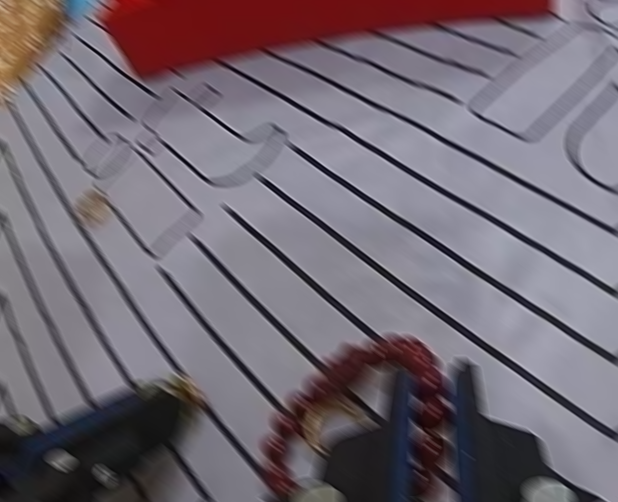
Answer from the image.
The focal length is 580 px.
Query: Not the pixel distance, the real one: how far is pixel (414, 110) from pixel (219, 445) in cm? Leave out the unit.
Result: 14.7
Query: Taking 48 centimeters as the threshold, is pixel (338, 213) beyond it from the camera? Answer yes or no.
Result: No.
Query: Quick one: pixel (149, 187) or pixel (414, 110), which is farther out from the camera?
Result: pixel (149, 187)
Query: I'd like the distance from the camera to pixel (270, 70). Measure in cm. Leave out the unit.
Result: 28.2
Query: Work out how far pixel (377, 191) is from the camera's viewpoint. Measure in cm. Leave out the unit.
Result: 21.1
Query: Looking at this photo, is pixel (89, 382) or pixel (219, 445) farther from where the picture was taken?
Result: pixel (89, 382)
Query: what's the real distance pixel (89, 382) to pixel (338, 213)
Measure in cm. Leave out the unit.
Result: 11.7
